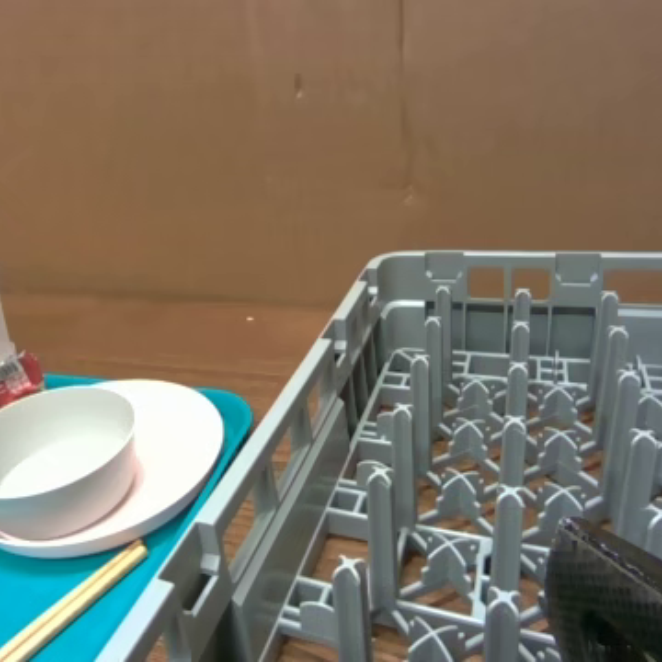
Q: If the bowl at (41, 462) were pushed sideways toward the image's nearest edge, would it go left or right?
Options: left | right
A: left
Q: For the longest reach from an image edge to the bowl at (41, 462), should the arm enter from the left or right edge?
Options: right | left
A: right
